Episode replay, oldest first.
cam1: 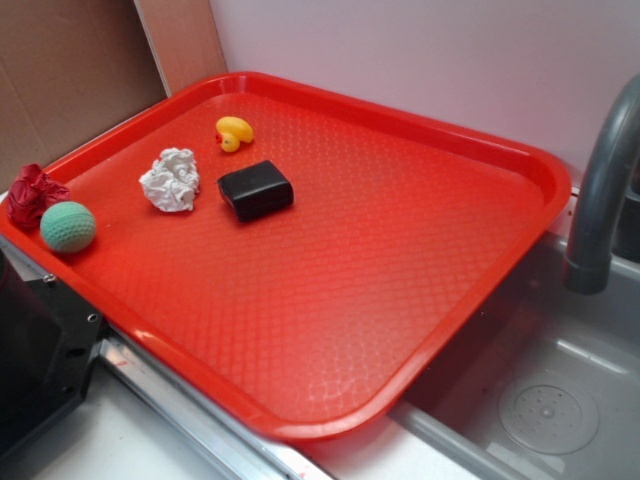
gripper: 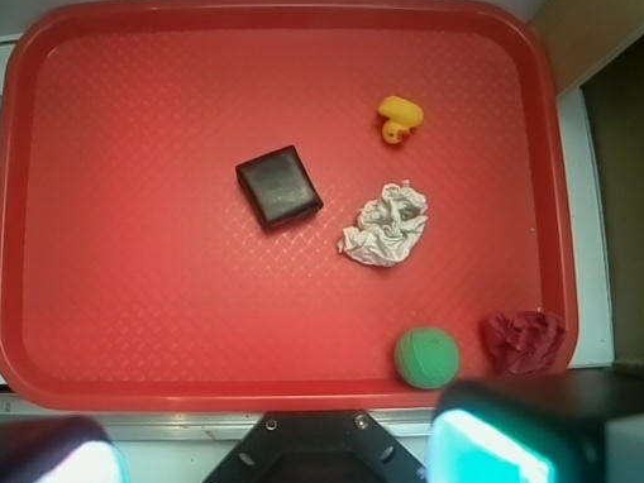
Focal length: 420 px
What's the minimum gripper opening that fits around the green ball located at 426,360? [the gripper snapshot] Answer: 4.5 centimeters.
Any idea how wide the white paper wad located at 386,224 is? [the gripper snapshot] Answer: 6.6 centimeters.
